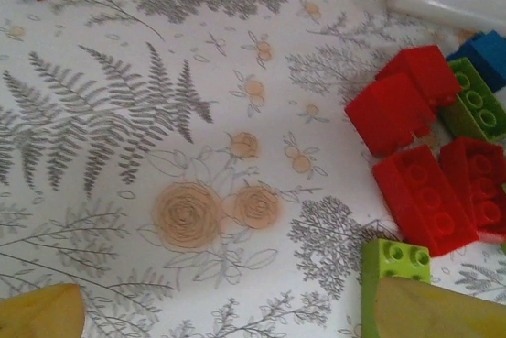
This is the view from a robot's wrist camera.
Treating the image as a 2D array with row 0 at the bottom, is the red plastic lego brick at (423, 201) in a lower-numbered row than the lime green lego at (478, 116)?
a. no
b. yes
b

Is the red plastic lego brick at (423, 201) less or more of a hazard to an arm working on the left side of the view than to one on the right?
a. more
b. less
b

